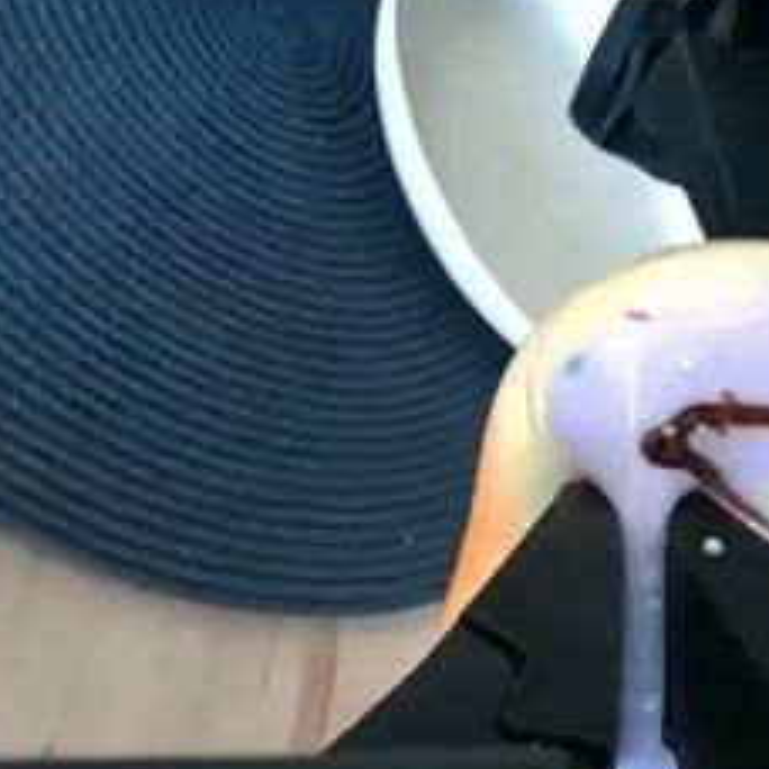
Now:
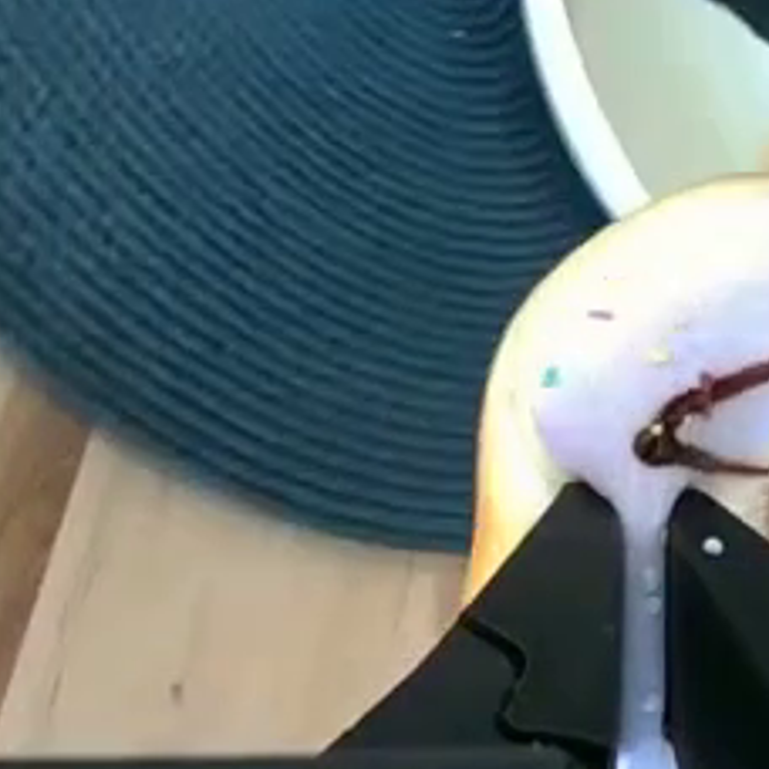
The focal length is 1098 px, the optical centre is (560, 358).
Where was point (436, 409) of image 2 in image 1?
[301, 484]
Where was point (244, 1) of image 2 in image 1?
[112, 123]
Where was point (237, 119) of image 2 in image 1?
[105, 229]
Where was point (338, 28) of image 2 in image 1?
[203, 142]
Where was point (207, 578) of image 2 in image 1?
[77, 646]
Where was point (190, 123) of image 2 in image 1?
[60, 234]
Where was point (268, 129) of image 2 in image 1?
[135, 237]
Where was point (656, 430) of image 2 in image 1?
moved
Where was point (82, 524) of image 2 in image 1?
out of view
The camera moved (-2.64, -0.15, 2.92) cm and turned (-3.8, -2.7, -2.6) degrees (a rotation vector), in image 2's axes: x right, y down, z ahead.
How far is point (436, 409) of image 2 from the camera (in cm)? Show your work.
Match in image 1: (301, 484)
Lens distortion: small
With the camera's turn undone = (301, 484) rotated by (3.8, 2.7, 2.6) degrees = (353, 399)
Parallax in x = 353 - 436 = -83 px
Pixels from centre = 353 - 560 = -207 px
Depth = (focal length · move right - pixels from centre · move ahead) / parallax = (1098 · (-2.64) - (-207) · 2.92) / (-83) = (-2898.72 - (-604.44)) / (-83) = -2294.28 / (-83) = 27.6 cm
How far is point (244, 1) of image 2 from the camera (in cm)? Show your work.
Match in image 1: (112, 123)
Lens distortion: small
With the camera's turn undone = (112, 123) rotated by (3.8, 2.7, 2.6) degrees = (177, 32)
Parallax in x = 177 - 244 = -67 px
Pixels from centre = 177 - 560 = -383 px
Depth = (focal length · move right - pixels from centre · move ahead) / parallax = (1098 · (-2.64) - (-383) · 2.92) / (-67) = (-2898.72 - (-1118.36)) / (-67) = -1780.36 / (-67) = 26.6 cm
